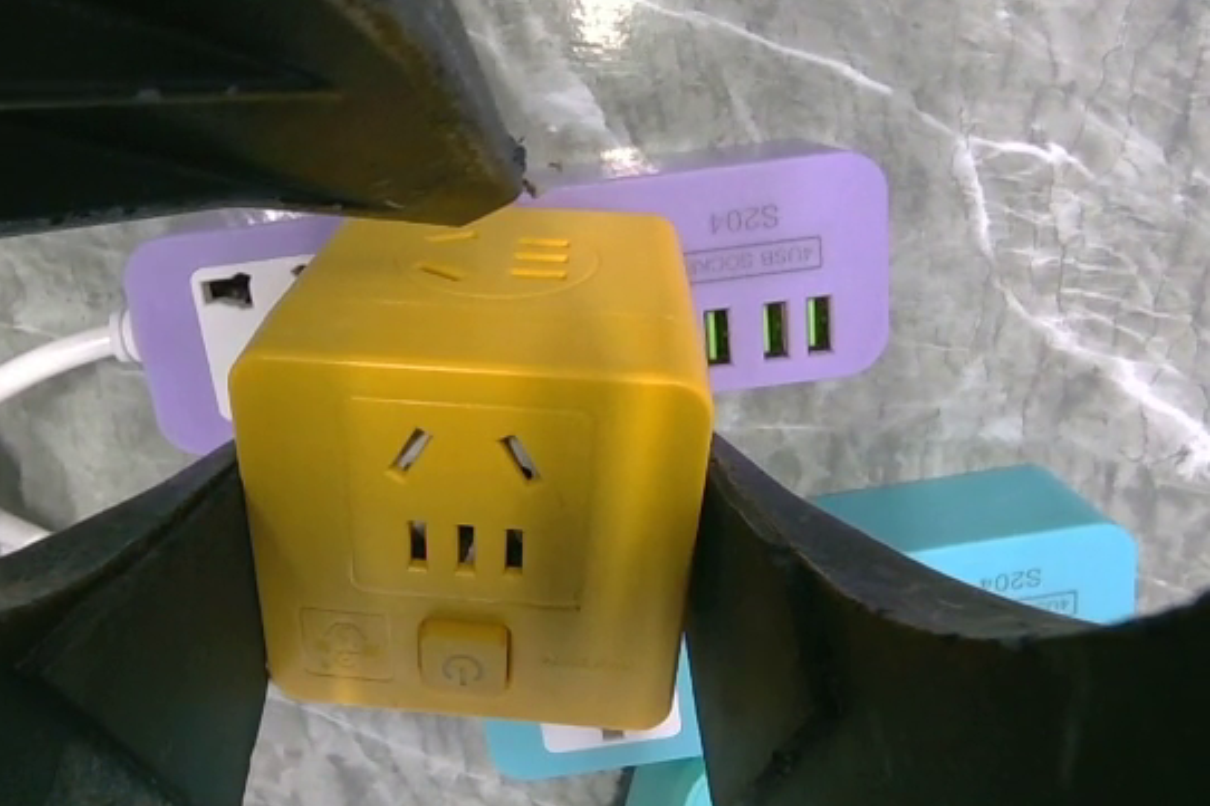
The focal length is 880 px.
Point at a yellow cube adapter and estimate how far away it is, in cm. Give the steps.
Pixel: (474, 411)
Edge pixels: (237, 437), (701, 477)
Size in pixels = sqrt((701 - 237)^2 + (477 - 437)^2) = 466 px
Real size ≈ 5.7 cm
Distance = focal length * real size / size in pixels = 880 * 5.7 / 466 = 10.8 cm
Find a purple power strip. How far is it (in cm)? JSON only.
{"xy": [780, 222], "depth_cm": 18.0}
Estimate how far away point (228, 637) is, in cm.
11.1
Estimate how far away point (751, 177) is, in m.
0.178
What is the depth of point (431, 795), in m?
0.254
